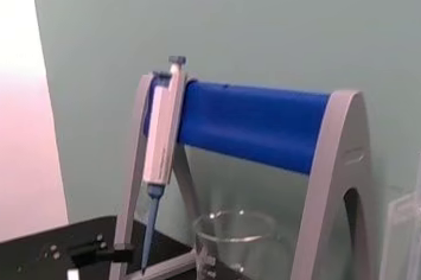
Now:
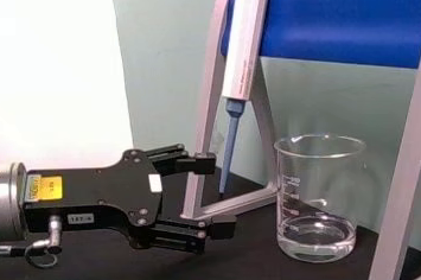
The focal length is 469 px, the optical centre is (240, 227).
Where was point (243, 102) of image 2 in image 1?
[163, 186]
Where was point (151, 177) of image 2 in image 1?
[69, 273]
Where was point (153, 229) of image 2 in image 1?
out of view
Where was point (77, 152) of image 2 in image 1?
[6, 204]
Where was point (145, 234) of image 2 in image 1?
out of view
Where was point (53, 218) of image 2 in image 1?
out of view
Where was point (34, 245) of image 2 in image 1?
out of view
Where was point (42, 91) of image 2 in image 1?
out of view
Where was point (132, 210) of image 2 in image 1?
out of view
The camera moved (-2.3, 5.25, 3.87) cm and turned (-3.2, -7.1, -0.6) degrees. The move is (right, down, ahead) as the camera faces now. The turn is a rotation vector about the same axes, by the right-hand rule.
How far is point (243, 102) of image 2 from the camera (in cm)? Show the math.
In image 1: (163, 186)
Lens distortion: small
Corrected for the turn = (163, 186) rotated by (3.2, 7.1, 0.6) degrees = (222, 160)
Shift in y = 160 - 102 = 58 px
Pixels from centre = 160 - 227 = -67 px
Depth = (focal length * move down - pixels from centre * move ahead) / shift = (469 * 5.25 - (-67) * 3.87) / 58 = (2462.25 - (-259.29)) / 58 = 2721.54 / 58 = 46.9 cm
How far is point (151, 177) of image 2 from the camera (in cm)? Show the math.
In image 1: (69, 273)
Lens distortion: small
Corrected for the turn = (69, 273) rotated by (3.2, 7.1, 0.6) degrees = (133, 244)
Shift in y = 244 - 177 = 67 px
Pixels from centre = 244 - 227 = 17 px
Depth = (focal length * move down - pixels from centre * move ahead) / shift = (469 * 5.25 - 17 * 3.87) / 67 = (2462.25 - 65.79) / 67 = 2396.46 / 67 = 35.8 cm
